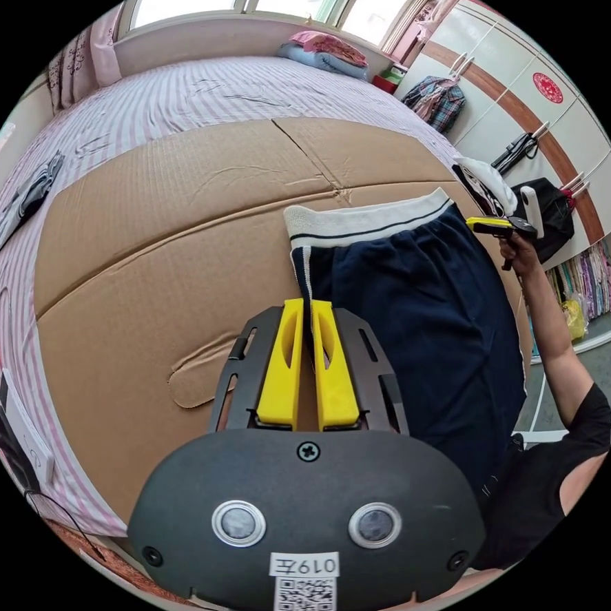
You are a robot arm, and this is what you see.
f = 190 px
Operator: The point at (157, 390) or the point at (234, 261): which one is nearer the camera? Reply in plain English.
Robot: The point at (157, 390) sits closer.
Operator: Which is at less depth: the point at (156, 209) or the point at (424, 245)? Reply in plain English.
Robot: That's the point at (156, 209).
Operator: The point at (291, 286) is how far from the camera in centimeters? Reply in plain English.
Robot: Its depth is about 22.3 cm.
